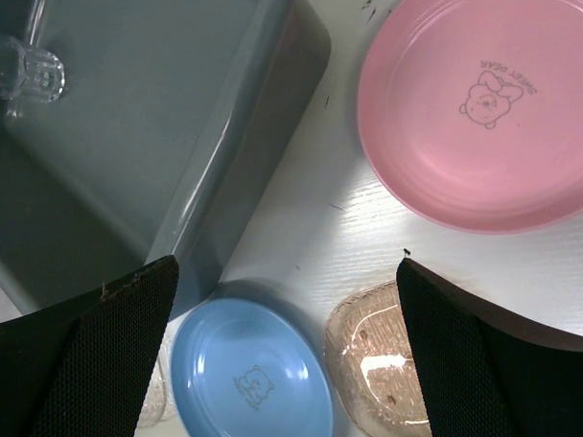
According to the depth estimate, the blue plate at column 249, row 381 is 0.404 m from the camera.
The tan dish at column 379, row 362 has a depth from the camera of 0.334 m.
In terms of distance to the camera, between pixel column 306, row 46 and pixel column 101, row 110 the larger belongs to pixel column 101, row 110.
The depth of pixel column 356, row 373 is 0.344 m.
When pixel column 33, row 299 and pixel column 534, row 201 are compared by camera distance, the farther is pixel column 33, row 299.
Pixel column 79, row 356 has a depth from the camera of 0.085 m.
